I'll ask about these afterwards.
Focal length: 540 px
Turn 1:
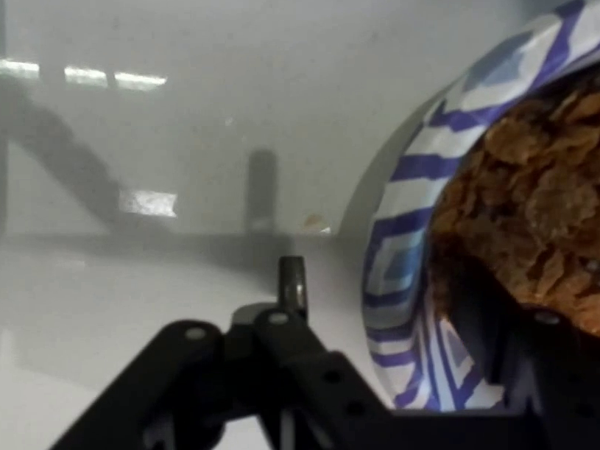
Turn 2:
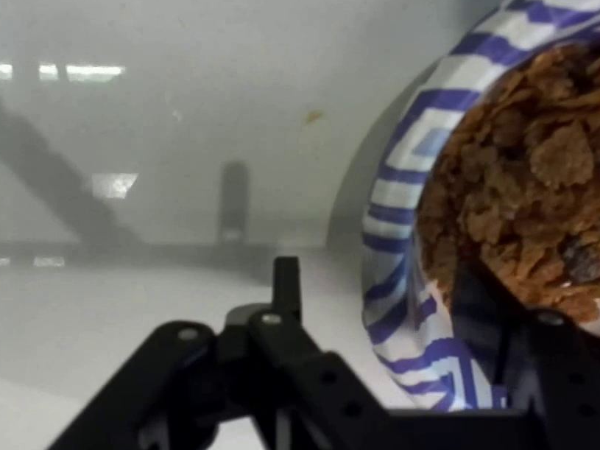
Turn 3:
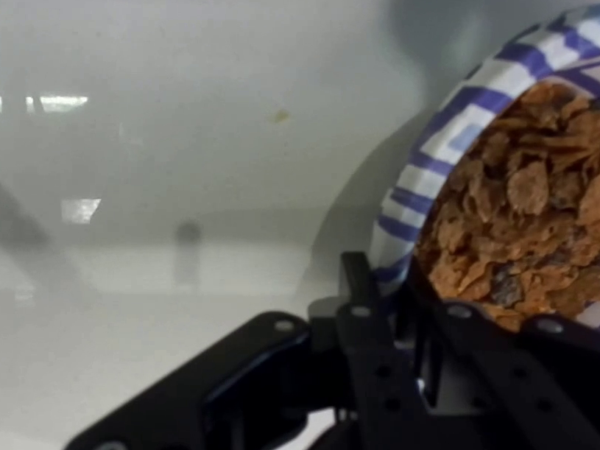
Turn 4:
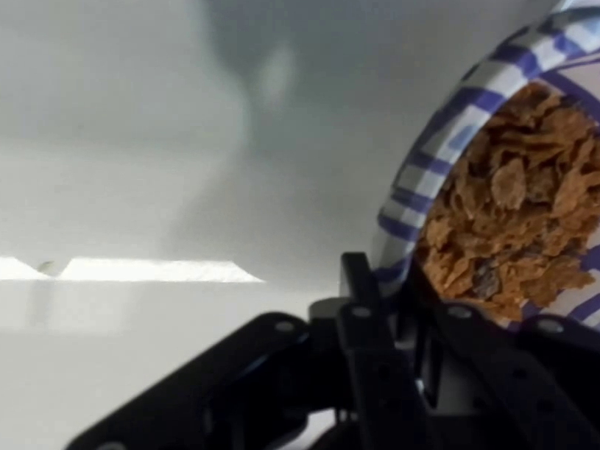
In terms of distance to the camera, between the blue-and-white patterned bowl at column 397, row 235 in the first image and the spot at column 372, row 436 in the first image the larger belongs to the blue-and-white patterned bowl at column 397, row 235 in the first image.
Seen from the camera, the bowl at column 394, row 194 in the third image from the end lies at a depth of 13.8 cm.
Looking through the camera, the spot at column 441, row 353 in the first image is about 16.7 cm away.
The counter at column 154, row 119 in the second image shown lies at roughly 15.6 cm from the camera.
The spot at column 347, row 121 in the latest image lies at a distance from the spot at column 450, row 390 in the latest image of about 15.4 cm.
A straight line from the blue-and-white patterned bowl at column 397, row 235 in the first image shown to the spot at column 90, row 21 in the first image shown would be 9.9 cm long.
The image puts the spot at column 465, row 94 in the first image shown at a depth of 12.6 cm.
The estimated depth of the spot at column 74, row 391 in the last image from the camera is 22.3 cm.
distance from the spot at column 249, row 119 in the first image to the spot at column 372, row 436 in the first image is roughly 10.2 cm
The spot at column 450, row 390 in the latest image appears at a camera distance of 11.5 cm.
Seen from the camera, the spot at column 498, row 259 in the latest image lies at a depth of 20.3 cm.
